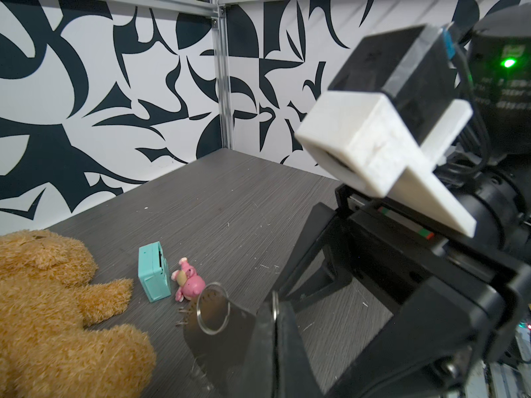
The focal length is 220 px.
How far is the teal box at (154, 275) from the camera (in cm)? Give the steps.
Actual size ≈ 7.9 cm
Opposite edges: (145, 246), (161, 298)
Size in the image = √((161 - 145)² + (298 - 246)²) = 54 px
Depth = focal length · actual size / size in the image = 220 · 7.9 / 54 = 32.2 cm
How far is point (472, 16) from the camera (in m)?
0.45
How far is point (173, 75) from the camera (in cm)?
66.8
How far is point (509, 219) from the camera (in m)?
0.12
